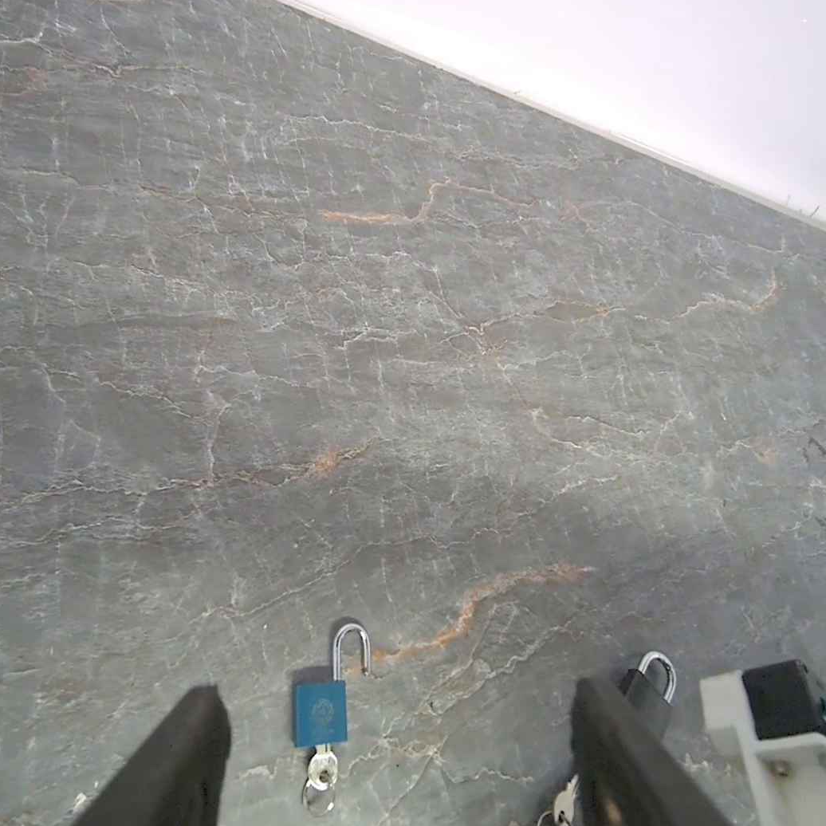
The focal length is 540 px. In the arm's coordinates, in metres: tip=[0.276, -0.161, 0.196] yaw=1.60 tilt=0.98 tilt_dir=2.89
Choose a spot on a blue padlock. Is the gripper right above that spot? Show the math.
Blue padlock: at (320, 711)
Where the gripper would land: (232, 707)
Gap right in the image ~ 0.039 m
Gap up in the image ~ -0.002 m
Image right, in the arm's axes = (cos(yaw), sin(yaw)) = (cos(1.60), sin(1.60)) = (-0.029, 1.000)
Image up, in the arm's axes = (-sin(yaw), cos(yaw)) = (-1.000, -0.029)
Move = gap right * image right + gap up * image up = 0.039 * (-0.029, 1.000) + (-0.002) * (-1.000, -0.029) = (0.001, 0.039) m
New position = tip + move = (0.276, -0.161) + (0.001, 0.039) = (0.277, -0.122) m
Length of the move = sqrt(0.001**2 + 0.039**2) = 0.039 m
Lined up (within 0.02 m)? 0.039 >= 0.02, so no
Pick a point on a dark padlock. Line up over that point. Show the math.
Dark padlock: at (649, 691)
Where the gripper would land: (232, 707)
Gap right in the image ~ 0.236 m
Gap up in the image ~ 0.004 m
Image right, in the arm's axes = (cos(yaw), sin(yaw)) = (cos(1.60), sin(1.60)) = (-0.029, 1.000)
Image up, in the arm's axes = (-sin(yaw), cos(yaw)) = (-1.000, -0.029)
Move = gap right * image right + gap up * image up = 0.236 * (-0.029, 1.000) + 0.004 * (-1.000, -0.029) = (-0.011, 0.236) m
New position = tip + move = (0.276, -0.161) + (-0.011, 0.236) = (0.265, 0.075) m
Length of the move = sqrt((-0.011)**2 + 0.236**2) = 0.236 m
Lined up before moving (within 0.02 m)? 0.236 >= 0.02, so no
